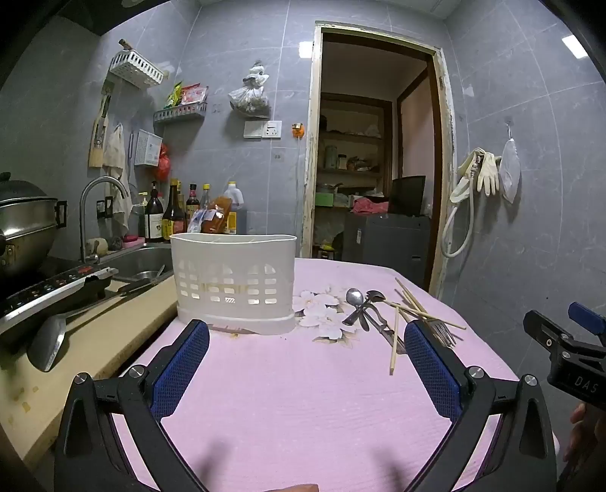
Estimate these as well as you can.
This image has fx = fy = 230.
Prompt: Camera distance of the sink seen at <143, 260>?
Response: Roughly 726 mm.

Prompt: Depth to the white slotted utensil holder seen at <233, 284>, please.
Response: That's 278 mm.

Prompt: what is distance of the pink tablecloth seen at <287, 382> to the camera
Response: Around 206 mm.

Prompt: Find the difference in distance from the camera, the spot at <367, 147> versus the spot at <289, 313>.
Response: 1802 mm behind.

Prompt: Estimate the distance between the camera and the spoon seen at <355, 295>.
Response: Its depth is about 418 mm.

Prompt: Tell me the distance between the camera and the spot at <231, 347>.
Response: That's 257 mm.

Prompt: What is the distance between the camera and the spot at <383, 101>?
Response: That's 1865 mm.

